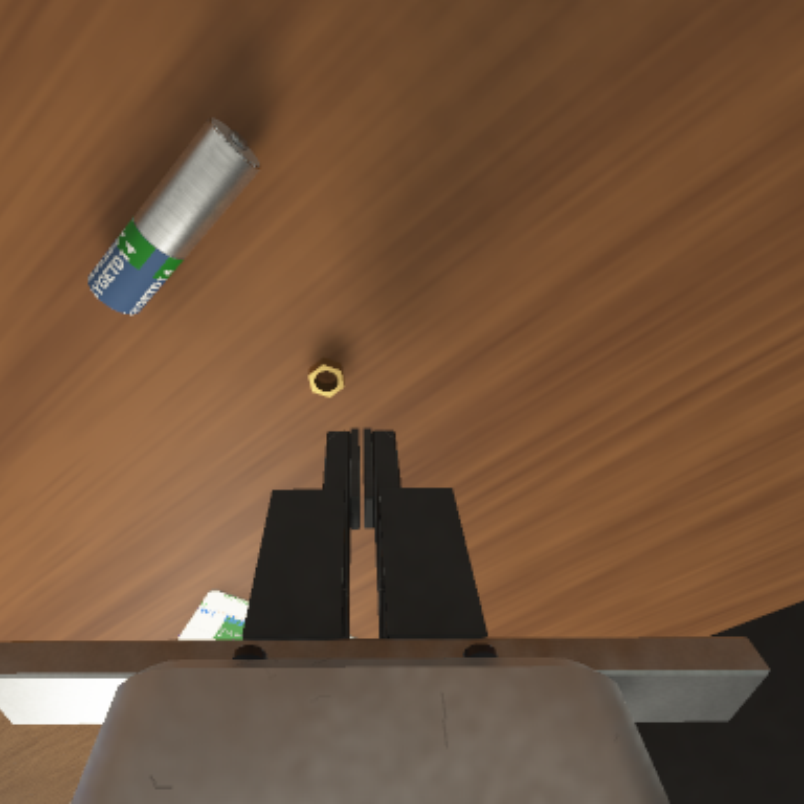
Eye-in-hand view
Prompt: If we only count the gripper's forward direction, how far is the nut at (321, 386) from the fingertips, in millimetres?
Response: About 19 millimetres

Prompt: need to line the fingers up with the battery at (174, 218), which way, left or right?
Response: Left

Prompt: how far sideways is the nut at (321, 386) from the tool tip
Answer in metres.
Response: Left by 0.012 metres

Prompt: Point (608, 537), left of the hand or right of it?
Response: Right

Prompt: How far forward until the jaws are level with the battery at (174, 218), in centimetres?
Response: About 0.8 centimetres

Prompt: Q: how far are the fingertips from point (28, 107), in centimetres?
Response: About 11.1 centimetres

